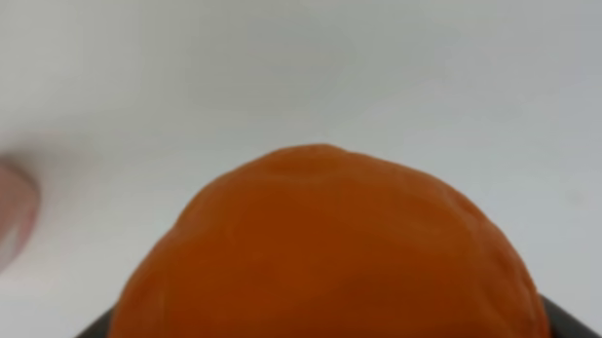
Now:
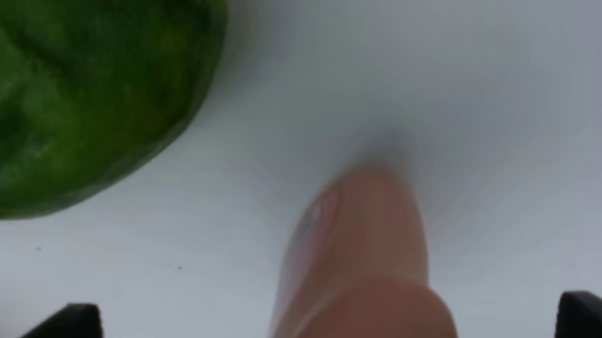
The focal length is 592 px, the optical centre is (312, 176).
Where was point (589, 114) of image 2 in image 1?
[189, 133]
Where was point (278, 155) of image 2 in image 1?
out of view
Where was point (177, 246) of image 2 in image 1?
out of view
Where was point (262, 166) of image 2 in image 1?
out of view
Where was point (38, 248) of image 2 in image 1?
out of view
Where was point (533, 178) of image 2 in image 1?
[145, 178]
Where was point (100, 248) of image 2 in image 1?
out of view
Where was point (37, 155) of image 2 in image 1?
out of view
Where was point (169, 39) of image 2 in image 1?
out of view
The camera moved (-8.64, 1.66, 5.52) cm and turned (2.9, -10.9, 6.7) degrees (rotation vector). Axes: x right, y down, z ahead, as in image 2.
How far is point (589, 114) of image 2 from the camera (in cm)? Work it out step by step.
Match in image 1: (189, 133)
Lens distortion: small
With the camera's turn undone = (189, 133) rotated by (-2.9, 10.9, -6.7) degrees = (301, 171)
Shift in x = 301 − 589 = -288 px
Pixels from centre = 301 − 312 = -11 px
Depth = (focal length × move right − pixels from centre × move ahead) ÷ shift = (592 × (-8.64) − (-11) × 5.52) ÷ (-288) = (-5114.88 − (-60.72)) ÷ (-288) = -5054.16 ÷ (-288) = 17.5 cm
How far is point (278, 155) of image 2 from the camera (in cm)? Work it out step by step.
Match in image 1: out of view, so can't triangulate
Depth ≈ 18.4 cm
